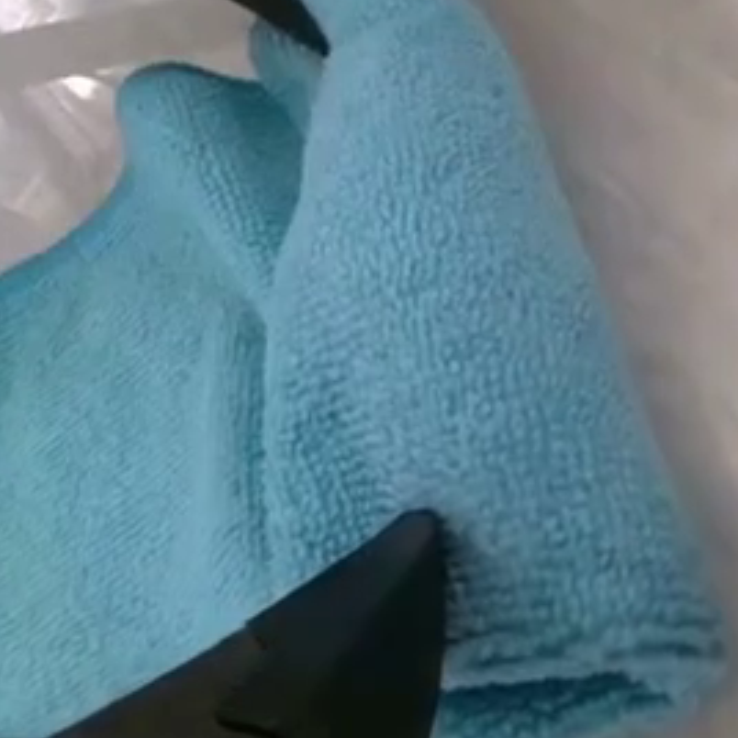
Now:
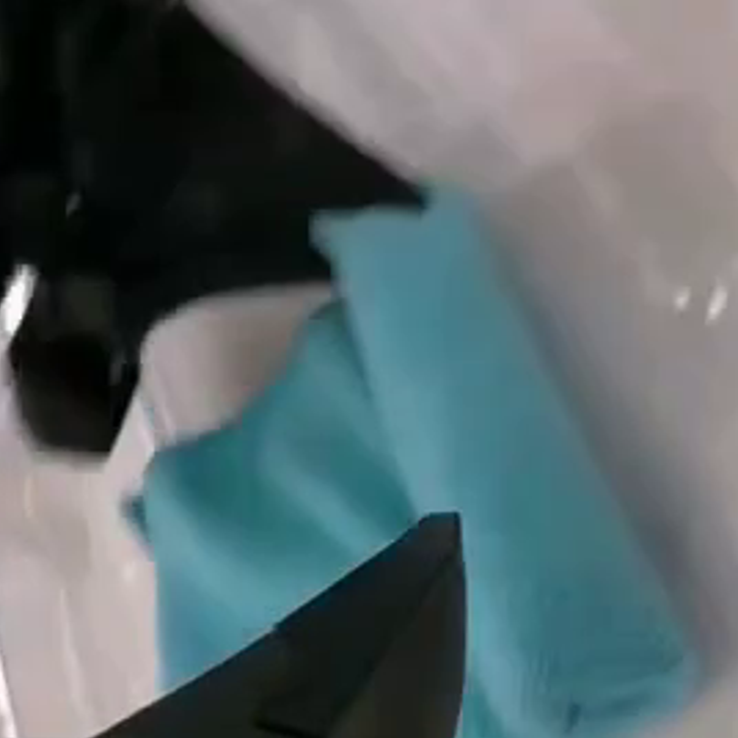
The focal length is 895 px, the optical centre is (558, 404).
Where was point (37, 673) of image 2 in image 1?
out of view
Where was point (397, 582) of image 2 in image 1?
on the gripper
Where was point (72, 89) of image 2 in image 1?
moved
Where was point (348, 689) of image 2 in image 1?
on the gripper
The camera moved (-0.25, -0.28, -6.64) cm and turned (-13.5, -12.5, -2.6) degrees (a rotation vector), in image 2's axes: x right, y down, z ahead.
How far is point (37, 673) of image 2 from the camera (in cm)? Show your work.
Match in image 1: out of view, so can't triangulate
Depth ~ 38.3 cm
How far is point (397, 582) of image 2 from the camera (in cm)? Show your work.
Match in image 1: it moves with the camera, so can't triangulate
Depth ~ 8.1 cm
